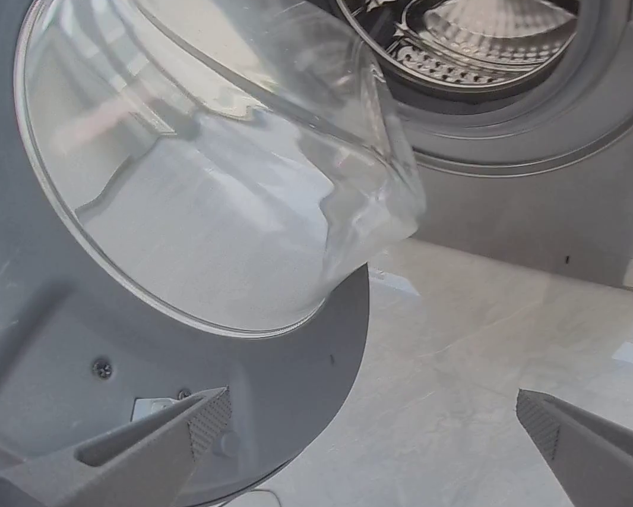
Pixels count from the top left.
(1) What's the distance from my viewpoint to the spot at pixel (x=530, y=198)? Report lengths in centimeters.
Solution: It's about 33.0 cm away.
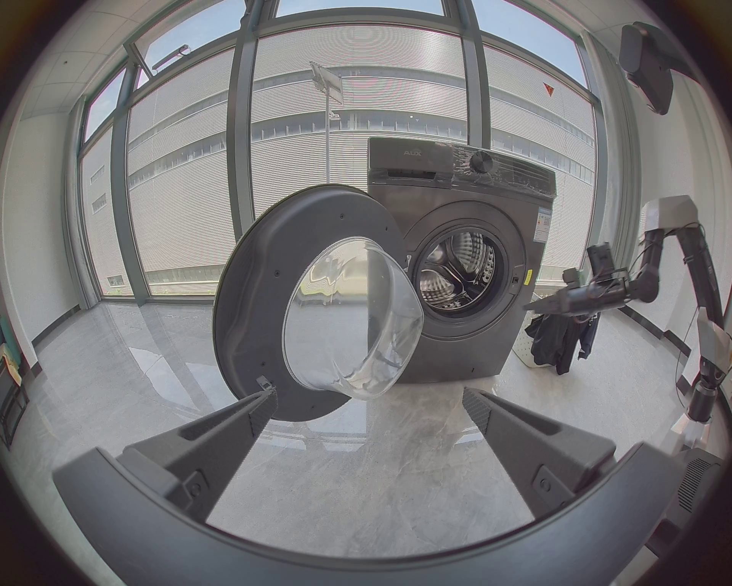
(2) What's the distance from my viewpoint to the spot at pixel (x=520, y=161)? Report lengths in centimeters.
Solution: It's about 40.2 cm away.
